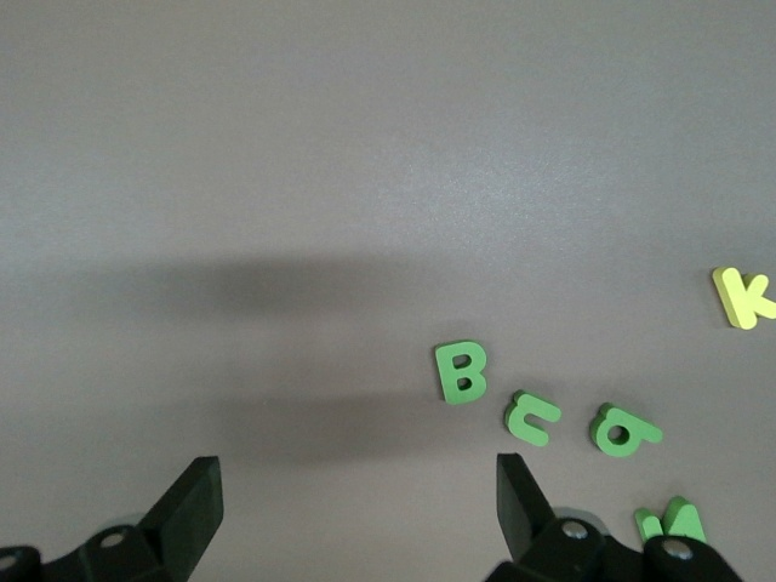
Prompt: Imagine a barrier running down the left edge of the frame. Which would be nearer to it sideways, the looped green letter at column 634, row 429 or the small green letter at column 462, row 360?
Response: The small green letter

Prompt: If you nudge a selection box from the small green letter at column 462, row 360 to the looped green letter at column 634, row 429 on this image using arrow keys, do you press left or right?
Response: Right

